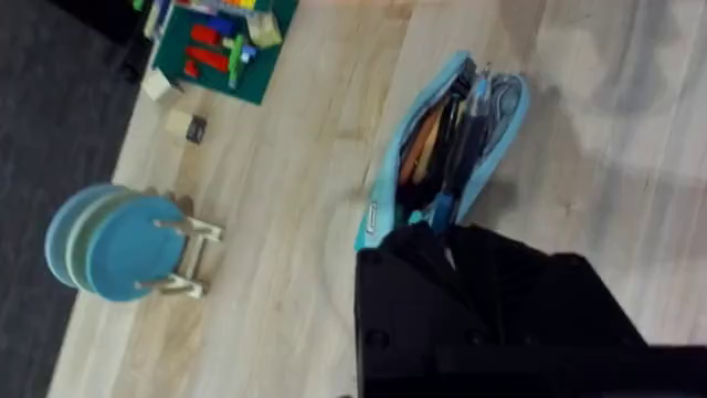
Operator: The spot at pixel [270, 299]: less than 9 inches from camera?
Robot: no
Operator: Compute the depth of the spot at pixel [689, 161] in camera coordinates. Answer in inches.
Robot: around 15.3 inches
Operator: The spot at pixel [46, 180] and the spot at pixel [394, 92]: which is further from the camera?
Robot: the spot at pixel [46, 180]
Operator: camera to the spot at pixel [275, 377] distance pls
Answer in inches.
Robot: around 17.7 inches
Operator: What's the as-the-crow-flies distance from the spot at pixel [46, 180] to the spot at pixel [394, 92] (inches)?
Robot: around 65.9 inches
